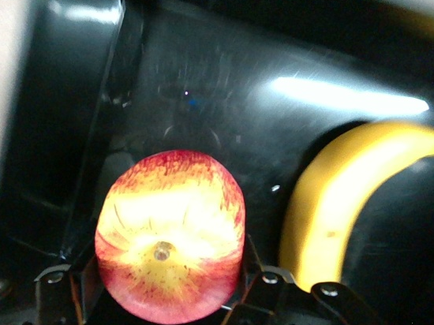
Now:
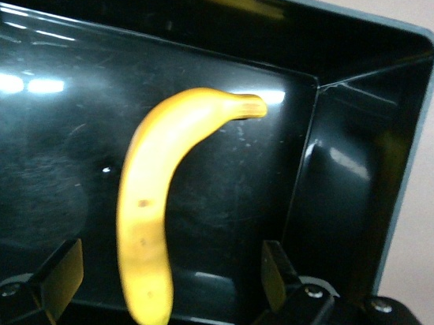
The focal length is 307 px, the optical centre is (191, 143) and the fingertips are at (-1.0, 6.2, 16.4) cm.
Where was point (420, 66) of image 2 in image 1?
out of view
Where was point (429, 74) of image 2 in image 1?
out of view
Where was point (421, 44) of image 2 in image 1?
out of view
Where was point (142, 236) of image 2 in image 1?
[323, 263]
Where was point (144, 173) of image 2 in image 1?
[336, 206]
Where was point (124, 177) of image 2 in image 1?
[315, 206]
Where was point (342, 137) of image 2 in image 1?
out of view
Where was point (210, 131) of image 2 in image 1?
[402, 167]
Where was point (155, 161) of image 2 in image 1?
[348, 195]
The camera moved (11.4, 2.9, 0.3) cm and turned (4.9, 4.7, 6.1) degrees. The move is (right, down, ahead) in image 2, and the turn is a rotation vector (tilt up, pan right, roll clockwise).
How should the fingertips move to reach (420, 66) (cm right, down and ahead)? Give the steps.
Match in image 1: out of view, so can't triangulate
Depth ≈ 15.4 cm
Right of the camera = (x - centre x) * depth / focal length = (420 - 191) * 15.4 / 307 = 11.5 cm
Down from the camera = (y - centre y) * depth / focal length = (66 - 143) * 15.4 / 307 = -3.9 cm
Offset = (right, down, depth) - fingertips = (11.5, -3.9, 15.4) - (-1.0, 6.2, 16.4) = (12.5, -10.1, -1.0) cm
Would closing now pinch that exact spot? no
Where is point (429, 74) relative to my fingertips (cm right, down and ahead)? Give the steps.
Match in image 1: out of view, so can't triangulate
Depth ≈ 14.8 cm
Right of the camera = (x - centre x) * depth / focal length = (429 - 191) * 14.8 / 307 = 11.5 cm
Down from the camera = (y - centre y) * depth / focal length = (74 - 143) * 14.8 / 307 = -3.3 cm
Offset = (right, down, depth) - fingertips = (11.5, -3.3, 14.8) - (-1.0, 6.2, 16.4) = (12.5, -9.5, -1.6) cm
Would closing now pinch that exact spot? no
